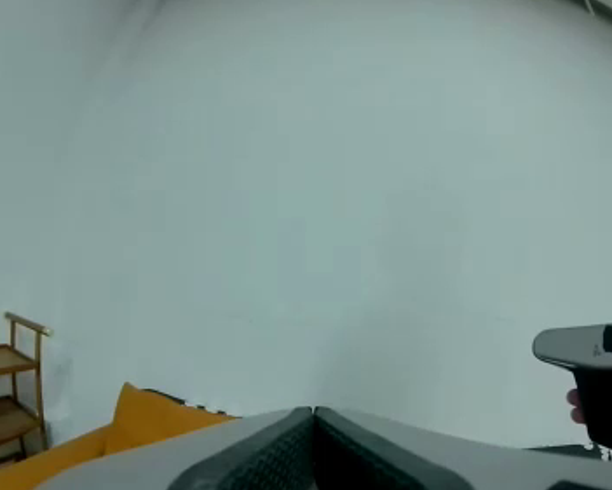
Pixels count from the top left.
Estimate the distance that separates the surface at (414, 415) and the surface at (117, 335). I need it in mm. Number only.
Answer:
1017
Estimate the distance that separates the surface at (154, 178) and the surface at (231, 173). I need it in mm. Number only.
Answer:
312
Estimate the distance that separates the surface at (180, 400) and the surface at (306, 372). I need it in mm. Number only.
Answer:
427
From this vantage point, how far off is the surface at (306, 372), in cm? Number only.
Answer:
68.4
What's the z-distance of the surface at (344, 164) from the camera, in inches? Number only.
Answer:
32.0
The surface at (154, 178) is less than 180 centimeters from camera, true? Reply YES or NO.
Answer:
YES.
